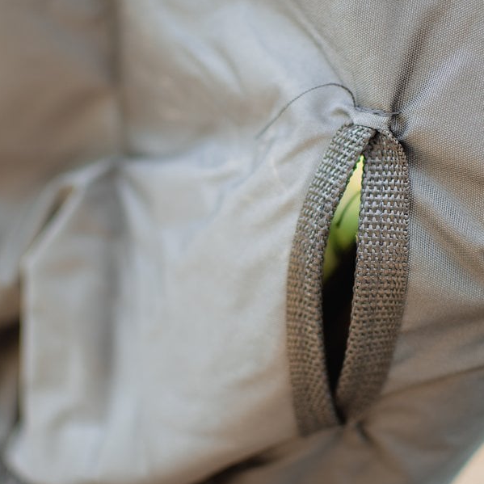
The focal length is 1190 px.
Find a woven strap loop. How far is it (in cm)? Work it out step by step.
Pixel: (367, 279)
Edges: (328, 426), (370, 130)
Size in the image = √((370 − 328)² + (426 − 130)²) = 299 px
Actual size ≈ 9.0 cm
Depth = focal length × actual size ÷ size in the image = 1190 × 9.0 ÷ 299 = 35.8 cm
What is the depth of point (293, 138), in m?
0.370
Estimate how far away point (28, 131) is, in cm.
46.6
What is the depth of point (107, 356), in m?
0.461
